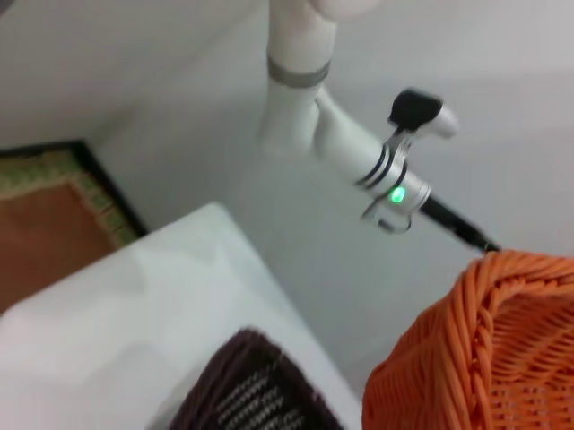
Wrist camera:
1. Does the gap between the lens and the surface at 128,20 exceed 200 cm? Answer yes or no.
no
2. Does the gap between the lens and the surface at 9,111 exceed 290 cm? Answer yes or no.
no
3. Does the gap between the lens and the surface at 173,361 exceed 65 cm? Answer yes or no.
no
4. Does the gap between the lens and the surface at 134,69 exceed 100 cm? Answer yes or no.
yes
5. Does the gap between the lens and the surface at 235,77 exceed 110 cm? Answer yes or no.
yes
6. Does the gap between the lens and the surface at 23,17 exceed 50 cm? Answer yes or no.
yes
